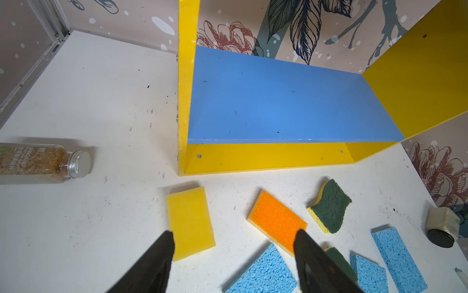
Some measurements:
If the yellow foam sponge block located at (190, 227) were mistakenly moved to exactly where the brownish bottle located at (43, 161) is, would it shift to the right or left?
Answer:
left
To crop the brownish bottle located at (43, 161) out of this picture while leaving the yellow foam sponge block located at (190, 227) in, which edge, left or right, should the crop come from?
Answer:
left
